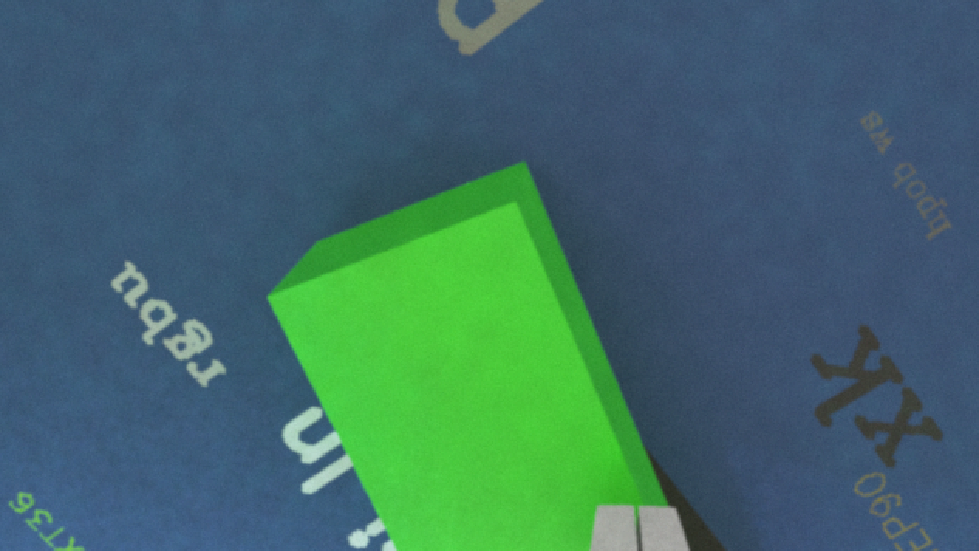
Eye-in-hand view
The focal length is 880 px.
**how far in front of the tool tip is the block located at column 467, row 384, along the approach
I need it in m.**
0.013 m forward.

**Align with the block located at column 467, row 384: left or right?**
The answer is left.

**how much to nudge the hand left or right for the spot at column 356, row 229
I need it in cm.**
Something like 4.0 cm left.

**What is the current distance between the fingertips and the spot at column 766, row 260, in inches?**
It's 1.8 in.

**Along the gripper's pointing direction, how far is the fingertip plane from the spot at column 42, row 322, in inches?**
That'd be 1.3 in.

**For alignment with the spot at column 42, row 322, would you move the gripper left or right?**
It's left for the spot at column 42, row 322.

